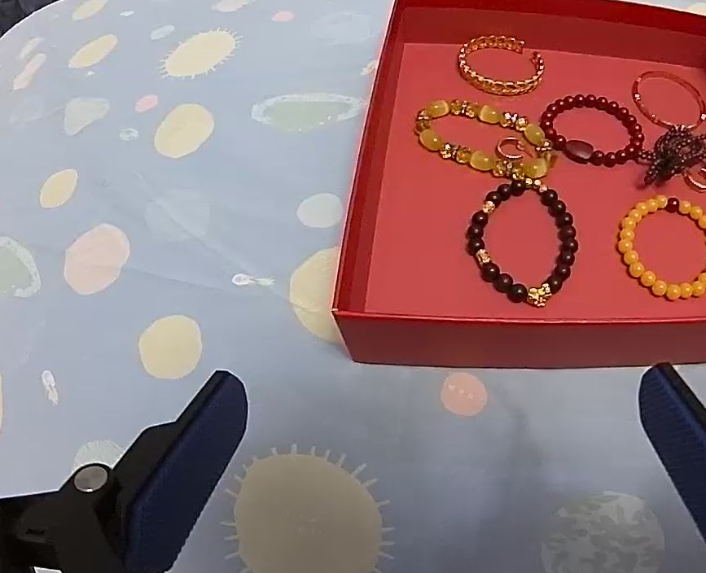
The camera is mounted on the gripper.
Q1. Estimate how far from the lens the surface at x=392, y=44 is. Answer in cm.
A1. Around 26.7 cm.

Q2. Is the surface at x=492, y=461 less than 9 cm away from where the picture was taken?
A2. no

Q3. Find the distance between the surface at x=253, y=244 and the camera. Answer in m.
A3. About 0.254 m from the camera.

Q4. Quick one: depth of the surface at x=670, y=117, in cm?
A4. 26.4 cm.

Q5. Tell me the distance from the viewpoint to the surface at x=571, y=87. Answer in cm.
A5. Approximately 28.5 cm.

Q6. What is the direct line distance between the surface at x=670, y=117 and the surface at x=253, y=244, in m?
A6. 0.270 m

